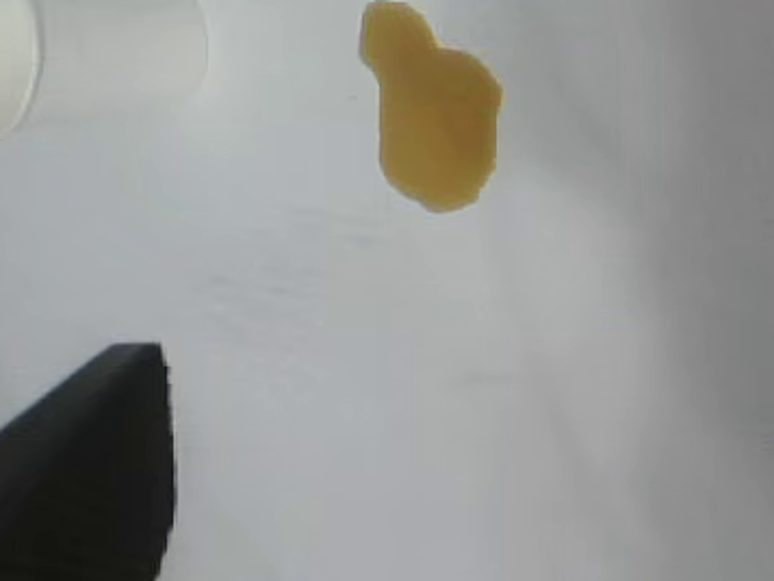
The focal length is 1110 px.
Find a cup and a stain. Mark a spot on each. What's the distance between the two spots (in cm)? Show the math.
Cup: at (44, 44), depth: about 37.9 cm
Stain: at (441, 98), depth: about 37.2 cm
Offset across the image: about 13.6 cm
Depth offset = 37.9 - 37.2 = 0.7 cm
Total distance = sqrt(offset across the image^2 + depth offset^2) = sqrt(13.6^2 + 0.7^2) = 13.6 cm
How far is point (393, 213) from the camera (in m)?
0.39
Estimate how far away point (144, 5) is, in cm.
42.5
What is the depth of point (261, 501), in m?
0.44
